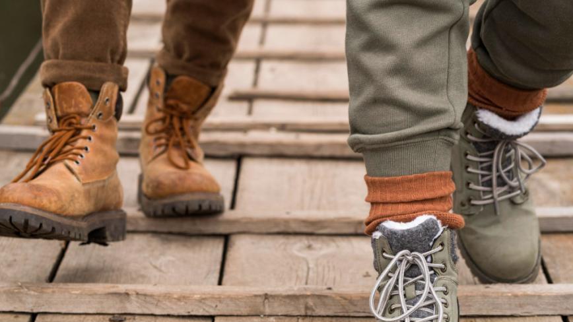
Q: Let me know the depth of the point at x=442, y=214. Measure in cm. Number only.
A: 160.4
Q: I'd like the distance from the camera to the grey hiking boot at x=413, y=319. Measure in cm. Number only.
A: 159.1
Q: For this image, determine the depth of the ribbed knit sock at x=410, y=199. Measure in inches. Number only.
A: 62.2
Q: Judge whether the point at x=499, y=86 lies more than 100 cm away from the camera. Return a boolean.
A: True
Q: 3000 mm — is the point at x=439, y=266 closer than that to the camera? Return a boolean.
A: True
